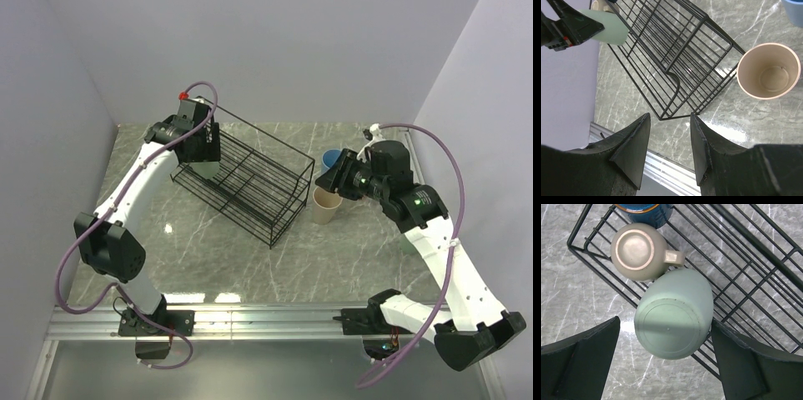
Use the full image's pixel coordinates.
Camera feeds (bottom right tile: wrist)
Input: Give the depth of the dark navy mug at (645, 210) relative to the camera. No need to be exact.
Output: The estimated depth of the dark navy mug at (645, 210) from the camera is 0.15 meters.
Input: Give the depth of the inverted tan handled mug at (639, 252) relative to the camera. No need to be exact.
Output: The estimated depth of the inverted tan handled mug at (639, 252) from the camera is 0.16 meters.
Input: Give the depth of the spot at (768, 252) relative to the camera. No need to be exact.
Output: The estimated depth of the spot at (768, 252) from the camera is 0.11 meters.
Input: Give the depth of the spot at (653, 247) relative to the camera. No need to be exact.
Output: The estimated depth of the spot at (653, 247) from the camera is 0.16 meters.
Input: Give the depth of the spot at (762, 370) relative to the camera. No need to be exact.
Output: The estimated depth of the spot at (762, 370) from the camera is 0.06 meters.
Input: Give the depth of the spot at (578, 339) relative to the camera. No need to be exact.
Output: The estimated depth of the spot at (578, 339) from the camera is 0.09 meters.
